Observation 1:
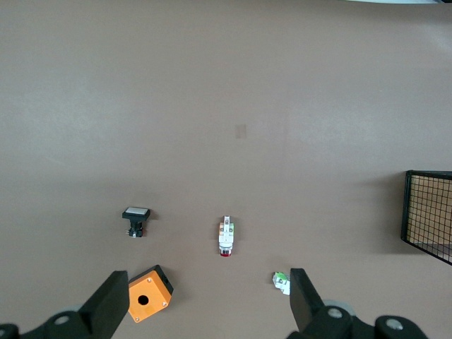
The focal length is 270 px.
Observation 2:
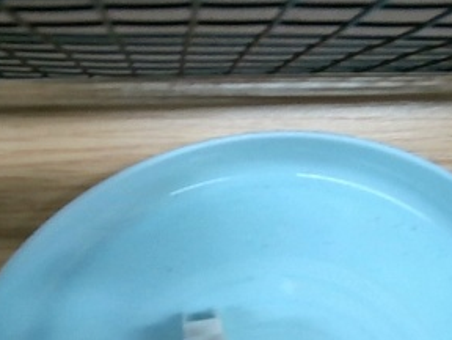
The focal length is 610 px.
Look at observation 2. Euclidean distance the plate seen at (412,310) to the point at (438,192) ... 4 centimetres
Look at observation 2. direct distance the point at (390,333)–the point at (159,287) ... 7 centimetres
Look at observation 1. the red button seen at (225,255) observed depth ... 58 centimetres
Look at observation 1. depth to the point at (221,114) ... 58 centimetres
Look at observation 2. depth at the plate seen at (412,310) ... 18 centimetres
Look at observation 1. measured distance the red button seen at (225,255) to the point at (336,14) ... 55 centimetres
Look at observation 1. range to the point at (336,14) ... 56 centimetres
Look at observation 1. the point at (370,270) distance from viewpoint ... 61 centimetres
